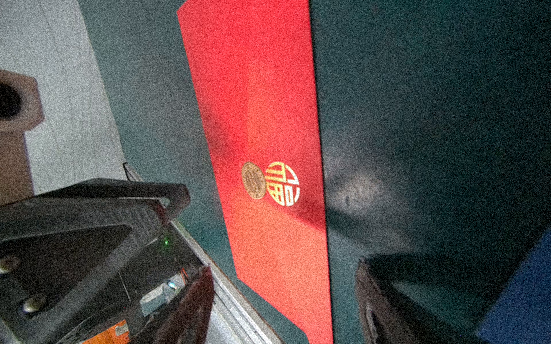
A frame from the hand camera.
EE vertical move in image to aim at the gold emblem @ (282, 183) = Up.
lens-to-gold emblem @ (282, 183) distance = 114 mm.
